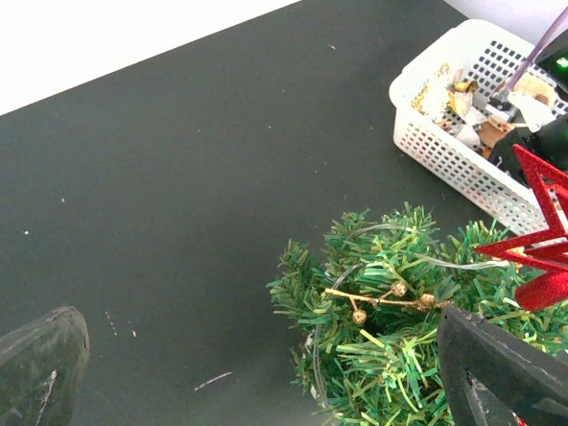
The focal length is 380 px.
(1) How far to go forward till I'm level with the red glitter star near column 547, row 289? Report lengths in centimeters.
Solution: 4.6
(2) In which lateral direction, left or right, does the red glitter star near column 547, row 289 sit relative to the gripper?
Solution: right
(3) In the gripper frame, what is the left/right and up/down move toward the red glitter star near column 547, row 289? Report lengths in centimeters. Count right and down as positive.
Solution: 11.1, 2.4
